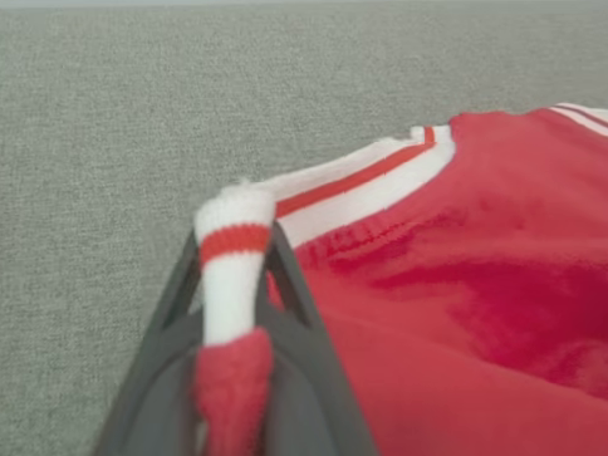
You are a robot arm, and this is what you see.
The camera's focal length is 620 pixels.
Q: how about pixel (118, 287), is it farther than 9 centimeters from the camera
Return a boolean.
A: true
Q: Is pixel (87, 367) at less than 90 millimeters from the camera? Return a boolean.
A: false
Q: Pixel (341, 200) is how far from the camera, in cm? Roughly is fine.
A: 21
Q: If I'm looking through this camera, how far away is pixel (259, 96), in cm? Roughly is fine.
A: 27
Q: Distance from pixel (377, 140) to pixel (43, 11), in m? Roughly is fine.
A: 0.21
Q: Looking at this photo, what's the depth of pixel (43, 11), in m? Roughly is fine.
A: 0.33
